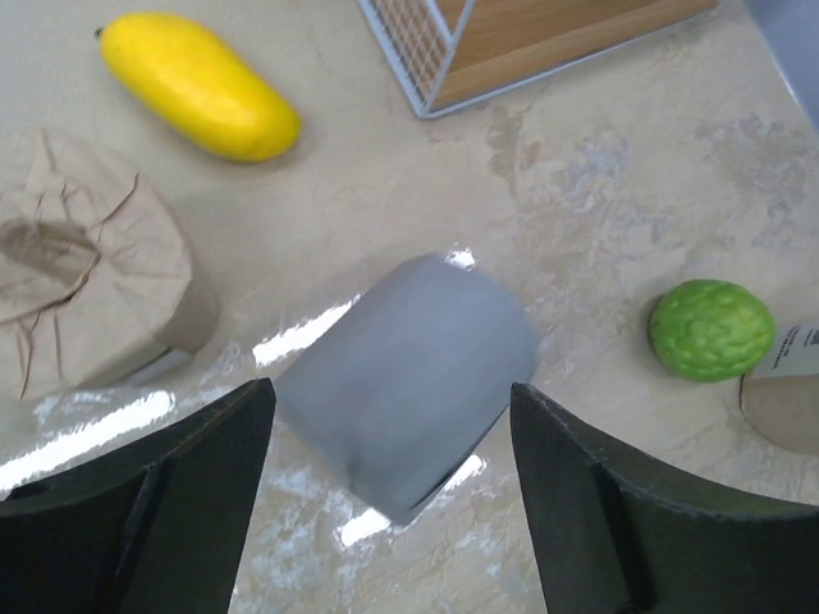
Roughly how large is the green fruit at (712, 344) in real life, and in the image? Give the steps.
Actual size ≈ 6.9 cm
Edges: (712, 280), (712, 380)
Size in the image = 380 − 280 = 100 px
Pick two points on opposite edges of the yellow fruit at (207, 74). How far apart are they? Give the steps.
Actual size ≈ 5.7 cm
Edges: (167, 119), (231, 49)
Size in the image = √((231 − 167)² + (119 − 49)²) = 95 px
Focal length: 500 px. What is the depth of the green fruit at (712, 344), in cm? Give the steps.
Distance = focal length × actual size ÷ size in the image = 500 × 6.9 ÷ 100 = 34.5 cm
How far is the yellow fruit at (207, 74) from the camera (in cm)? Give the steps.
Distance = focal length × actual size ÷ size in the image = 500 × 5.7 ÷ 95 = 30.0 cm
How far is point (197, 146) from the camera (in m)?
0.33
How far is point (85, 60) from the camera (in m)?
0.32
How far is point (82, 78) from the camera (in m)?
0.32
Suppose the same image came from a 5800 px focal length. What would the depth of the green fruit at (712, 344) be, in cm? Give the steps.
Distance = focal length × actual size ÷ size in the image = 5800 × 6.9 ÷ 100 = 400.2 cm
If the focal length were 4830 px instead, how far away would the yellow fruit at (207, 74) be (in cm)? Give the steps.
Distance = focal length × actual size ÷ size in the image = 4830 × 5.7 ÷ 95 = 289.8 cm
